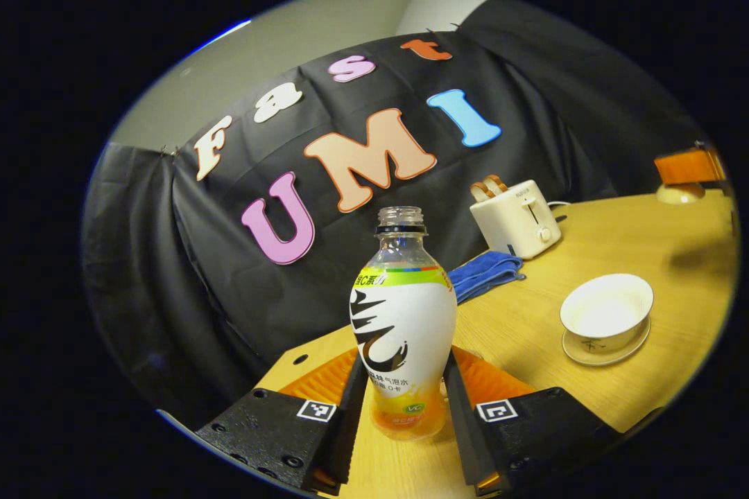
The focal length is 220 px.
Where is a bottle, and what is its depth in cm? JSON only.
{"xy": [402, 300], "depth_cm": 10.0}
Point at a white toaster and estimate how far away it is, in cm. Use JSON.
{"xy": [513, 215], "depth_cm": 38.3}
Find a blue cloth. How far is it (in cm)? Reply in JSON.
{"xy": [488, 271], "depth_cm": 42.0}
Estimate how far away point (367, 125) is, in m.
0.591
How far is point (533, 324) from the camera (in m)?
0.226
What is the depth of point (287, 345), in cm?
63.0
